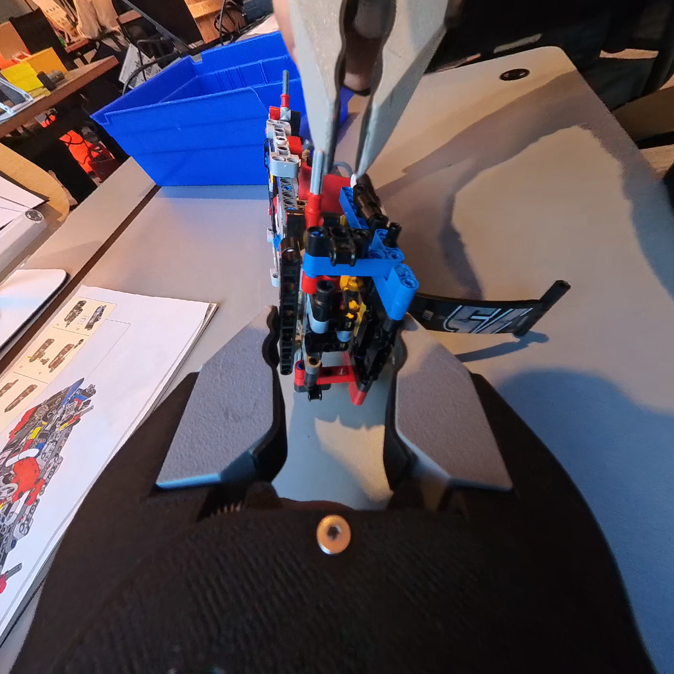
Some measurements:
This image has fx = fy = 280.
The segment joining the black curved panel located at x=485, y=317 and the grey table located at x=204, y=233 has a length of 33 cm.
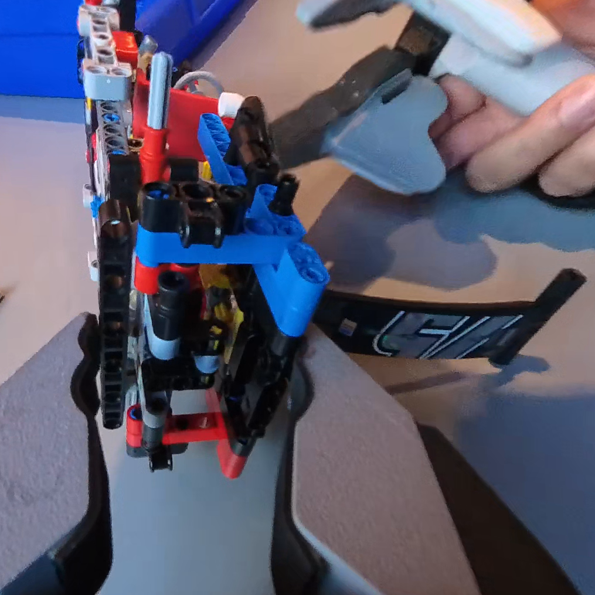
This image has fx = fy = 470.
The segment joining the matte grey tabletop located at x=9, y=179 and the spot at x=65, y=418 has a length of 31 cm.
